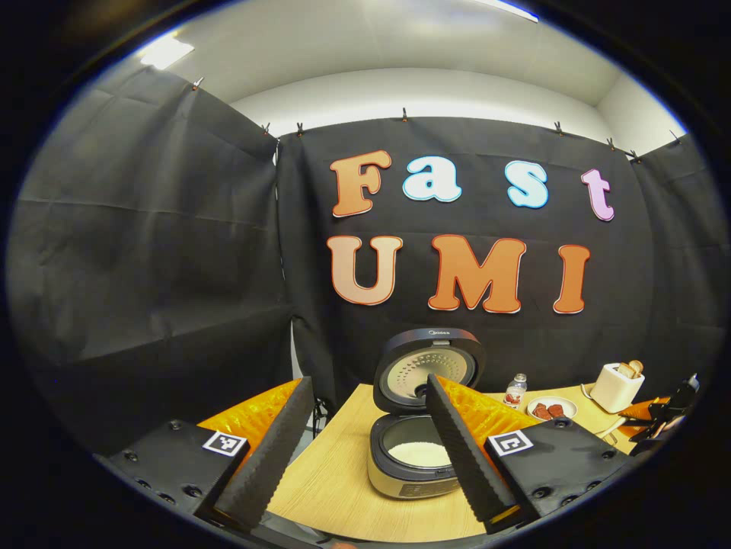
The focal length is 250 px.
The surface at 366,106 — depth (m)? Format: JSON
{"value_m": 0.966}
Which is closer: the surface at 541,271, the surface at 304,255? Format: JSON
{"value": "surface at 541,271"}
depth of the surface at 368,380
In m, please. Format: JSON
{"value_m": 1.013}
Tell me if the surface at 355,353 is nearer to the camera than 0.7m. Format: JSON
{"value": false}
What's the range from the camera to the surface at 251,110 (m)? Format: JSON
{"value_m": 1.125}
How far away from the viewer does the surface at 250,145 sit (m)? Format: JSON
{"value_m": 0.846}
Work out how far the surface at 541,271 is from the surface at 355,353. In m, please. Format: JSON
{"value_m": 0.864}
